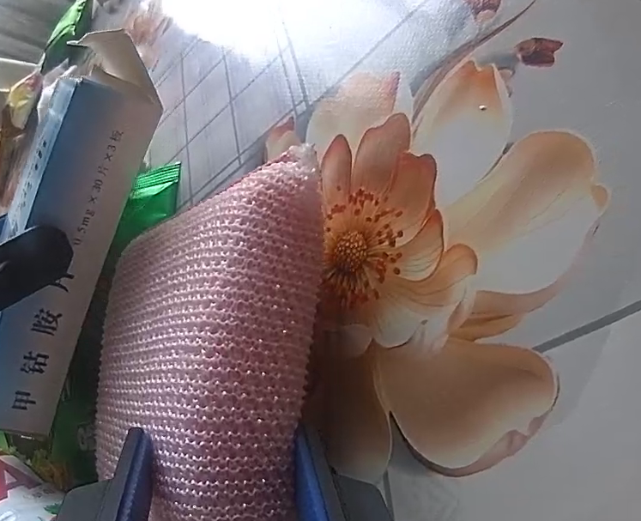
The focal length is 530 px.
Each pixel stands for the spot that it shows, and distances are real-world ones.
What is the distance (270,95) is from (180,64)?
0.278 ft

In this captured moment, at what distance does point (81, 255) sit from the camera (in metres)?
0.151

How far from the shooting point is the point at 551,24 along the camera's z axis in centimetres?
10.0

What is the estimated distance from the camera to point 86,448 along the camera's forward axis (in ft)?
0.547

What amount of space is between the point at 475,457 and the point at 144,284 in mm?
93

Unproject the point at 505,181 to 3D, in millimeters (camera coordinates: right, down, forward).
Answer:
(38, -16, 102)

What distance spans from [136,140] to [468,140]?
96 mm

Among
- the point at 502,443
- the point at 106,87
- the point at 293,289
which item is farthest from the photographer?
the point at 106,87

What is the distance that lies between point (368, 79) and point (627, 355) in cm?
9.5

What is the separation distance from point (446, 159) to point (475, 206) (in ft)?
0.046

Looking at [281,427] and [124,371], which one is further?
[124,371]

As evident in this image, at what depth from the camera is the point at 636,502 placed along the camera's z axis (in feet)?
0.227

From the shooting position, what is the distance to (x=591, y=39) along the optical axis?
93 millimetres

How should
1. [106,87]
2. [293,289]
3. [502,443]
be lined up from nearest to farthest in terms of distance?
[502,443]
[293,289]
[106,87]

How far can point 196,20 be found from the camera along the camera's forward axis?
23.0 cm

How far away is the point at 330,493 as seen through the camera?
0.293 feet

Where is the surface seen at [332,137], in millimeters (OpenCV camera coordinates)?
(4, -34, 143)

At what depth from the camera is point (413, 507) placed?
0.099 m

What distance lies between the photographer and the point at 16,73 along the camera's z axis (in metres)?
1.238

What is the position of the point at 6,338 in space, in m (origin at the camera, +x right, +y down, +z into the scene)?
(-0.099, 0.023, 0.145)

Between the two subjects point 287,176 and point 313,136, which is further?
point 313,136

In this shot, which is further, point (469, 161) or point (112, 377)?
point (112, 377)
